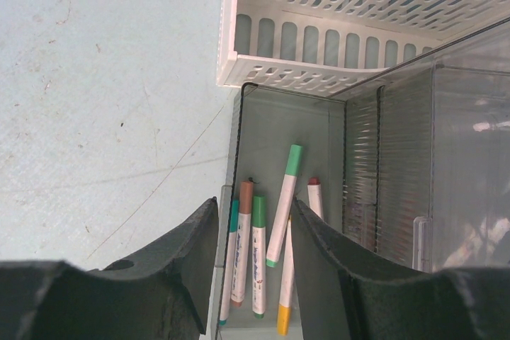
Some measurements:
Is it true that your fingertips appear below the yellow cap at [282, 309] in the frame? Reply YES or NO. NO.
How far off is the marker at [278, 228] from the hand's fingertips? 6.2 inches.
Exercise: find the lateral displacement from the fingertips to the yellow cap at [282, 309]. 1.1 inches right.
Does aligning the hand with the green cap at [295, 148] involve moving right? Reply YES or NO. YES.
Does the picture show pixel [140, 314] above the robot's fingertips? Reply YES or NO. NO.
